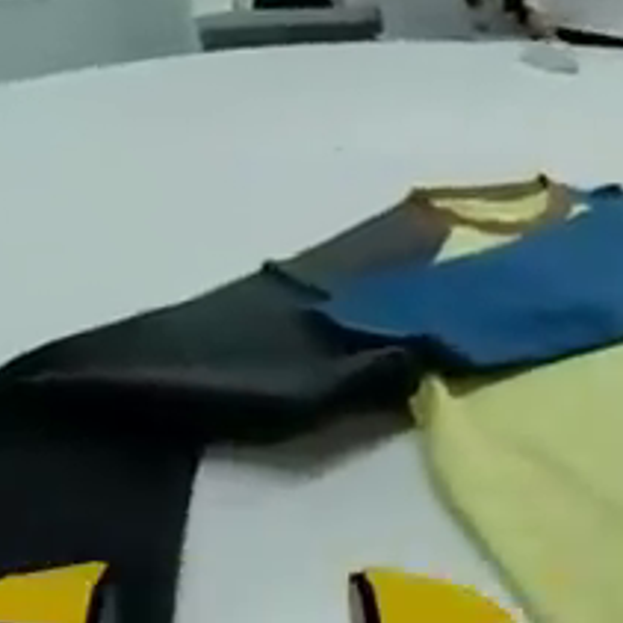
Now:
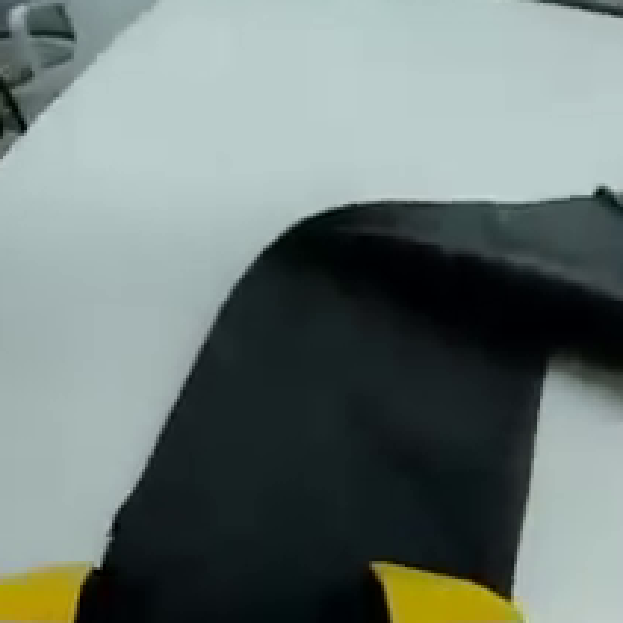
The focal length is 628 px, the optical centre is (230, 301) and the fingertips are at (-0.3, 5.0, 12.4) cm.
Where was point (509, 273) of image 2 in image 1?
[153, 389]
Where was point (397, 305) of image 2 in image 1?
[67, 437]
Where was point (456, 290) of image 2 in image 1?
[115, 413]
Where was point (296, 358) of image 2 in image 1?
out of view
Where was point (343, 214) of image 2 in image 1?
[23, 362]
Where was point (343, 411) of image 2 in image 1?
[32, 542]
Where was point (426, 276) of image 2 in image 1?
[90, 407]
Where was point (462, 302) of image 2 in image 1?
[122, 423]
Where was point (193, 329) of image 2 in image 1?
out of view
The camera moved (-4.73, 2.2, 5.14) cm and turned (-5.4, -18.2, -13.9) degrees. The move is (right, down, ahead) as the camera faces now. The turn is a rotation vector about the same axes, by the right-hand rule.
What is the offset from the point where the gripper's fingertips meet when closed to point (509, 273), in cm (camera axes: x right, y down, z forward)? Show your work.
Same point in image 1: (153, 389)
Lens distortion: too large to triangulate
Depth by eye ≈ 18.4 cm
Right of the camera ≈ 8.8 cm
Down from the camera ≈ -0.9 cm
From the fingertips = (right, down, depth) - fingertips = (8.8, -0.9, 18.4) - (-0.3, 5.0, 12.4) = (9.1, -5.9, 6.0) cm
Between the fingers? no
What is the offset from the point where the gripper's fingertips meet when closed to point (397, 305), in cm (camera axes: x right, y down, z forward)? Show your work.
Same point in image 1: (67, 437)
Lens distortion: too large to triangulate
Depth by eye ≈ 19.4 cm
Right of the camera = (x - centre x) · depth / focal length = (397 - 230) · 19.4 / 628 = 5.2 cm
Down from the camera = (y - centre y) · depth / focal length = (305 - 301) · 19.4 / 628 = 0.1 cm
From the fingertips = (right, down, depth) - fingertips = (5.2, 0.1, 19.4) - (-0.3, 5.0, 12.4) = (5.5, -4.9, 7.0) cm
Between the fingers? no
